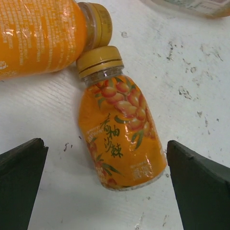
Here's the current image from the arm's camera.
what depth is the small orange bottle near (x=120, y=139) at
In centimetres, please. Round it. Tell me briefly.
The range from the camera to the small orange bottle near (x=120, y=139) is 16 cm.
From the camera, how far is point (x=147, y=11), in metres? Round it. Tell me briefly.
Point (x=147, y=11) has a depth from the camera of 0.23 m.
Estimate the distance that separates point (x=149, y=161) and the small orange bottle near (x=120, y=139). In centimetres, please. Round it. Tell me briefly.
The distance separating point (x=149, y=161) and the small orange bottle near (x=120, y=139) is roughly 3 cm.
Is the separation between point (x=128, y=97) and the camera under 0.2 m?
yes
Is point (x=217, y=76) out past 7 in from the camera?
yes
